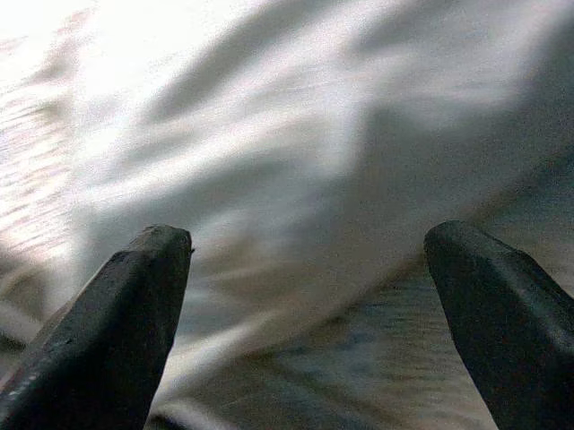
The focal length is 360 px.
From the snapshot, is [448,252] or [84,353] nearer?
[84,353]

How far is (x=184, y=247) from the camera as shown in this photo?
9.6 cm

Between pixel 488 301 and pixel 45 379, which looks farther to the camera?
pixel 488 301

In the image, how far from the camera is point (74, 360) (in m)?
0.055

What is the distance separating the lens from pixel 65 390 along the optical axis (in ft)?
0.175

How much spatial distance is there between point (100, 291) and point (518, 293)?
75mm

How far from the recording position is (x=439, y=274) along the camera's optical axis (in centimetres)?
9.6

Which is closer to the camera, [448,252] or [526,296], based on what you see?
[526,296]

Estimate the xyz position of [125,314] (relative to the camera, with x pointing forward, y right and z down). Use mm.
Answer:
(62, -27, 18)

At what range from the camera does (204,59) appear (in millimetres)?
134

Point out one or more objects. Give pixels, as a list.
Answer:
- white pillow (296, 152)

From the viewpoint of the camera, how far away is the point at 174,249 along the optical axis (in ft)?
0.285

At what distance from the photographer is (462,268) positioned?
0.274 ft

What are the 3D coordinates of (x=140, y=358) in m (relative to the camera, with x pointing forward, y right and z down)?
(0.069, -0.027, 0.028)

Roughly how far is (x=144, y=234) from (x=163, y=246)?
10 mm

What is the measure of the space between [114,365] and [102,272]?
1.8 cm

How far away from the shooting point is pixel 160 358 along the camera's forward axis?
7.8cm

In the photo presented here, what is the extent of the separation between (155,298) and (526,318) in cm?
6.8
